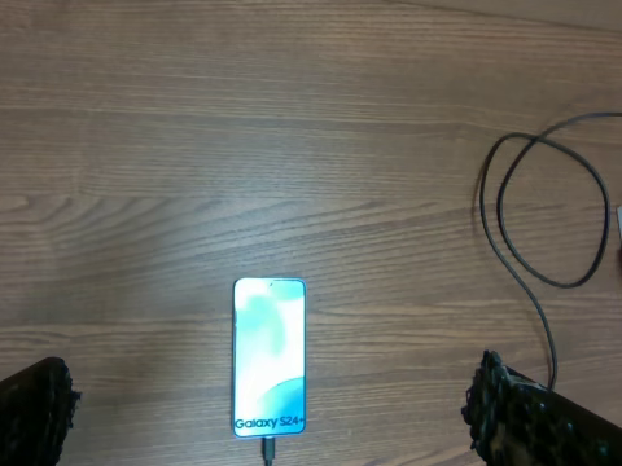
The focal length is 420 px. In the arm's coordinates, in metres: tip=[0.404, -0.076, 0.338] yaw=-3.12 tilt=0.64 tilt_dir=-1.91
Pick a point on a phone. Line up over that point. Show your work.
Phone: pixel (270, 298)
Going straight down, the gripper lands at: (191, 311)
Gap right in the picture ≈ 0.079 m
Gap up in the picture ≈ 0.014 m
Picture right, in the arm's axes = (cos(yaw), sin(yaw)) = (cos(-3.12), sin(-3.12)) = (-1.000, -0.022)
Picture up, in the arm's axes = (-sin(yaw), cos(yaw)) = (0.022, -1.000)
Move = gap right · picture right + gap up · picture up = 0.079 · (-1.000, -0.022) + 0.014 · (0.022, -1.000) = (-0.079, -0.016) m
Target = tip + move = (0.404, -0.076) + (-0.079, -0.016) = (0.325, -0.092) m
Distance to move = √((-0.079)² + (-0.016)²) = 0.081 m
Already lined up (within 0.02 m)? 0.081 ≥ 0.02, so no
